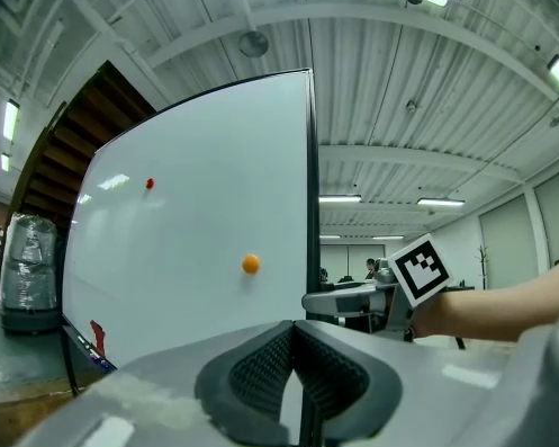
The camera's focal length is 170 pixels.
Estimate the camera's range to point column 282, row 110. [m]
~0.355m
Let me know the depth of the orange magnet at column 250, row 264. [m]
~0.264m
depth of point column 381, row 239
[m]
~4.240m
